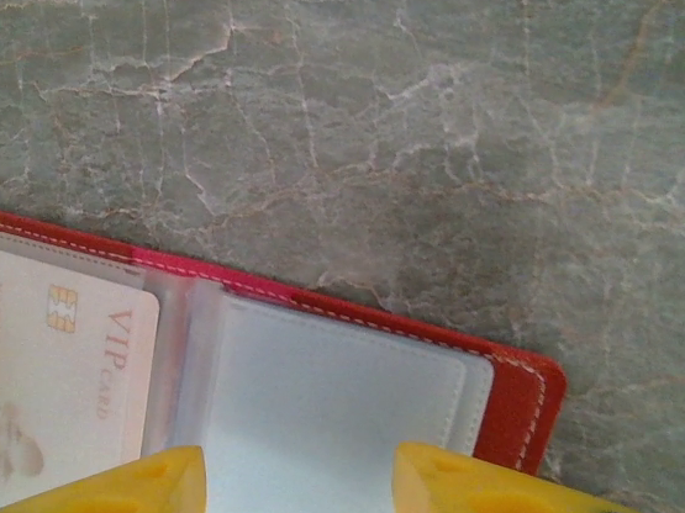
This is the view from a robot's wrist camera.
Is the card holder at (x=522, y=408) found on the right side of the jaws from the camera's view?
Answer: yes
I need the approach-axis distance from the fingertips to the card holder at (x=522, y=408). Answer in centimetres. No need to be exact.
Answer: 1
